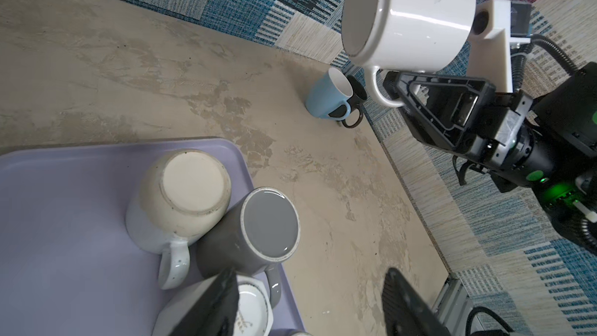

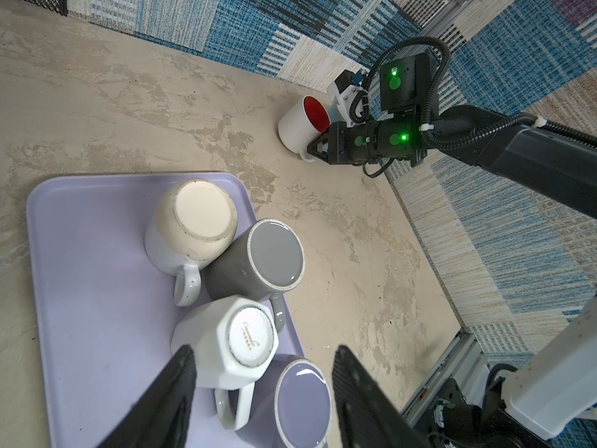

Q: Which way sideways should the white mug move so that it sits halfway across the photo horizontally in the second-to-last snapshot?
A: Right
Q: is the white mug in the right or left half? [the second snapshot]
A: Left
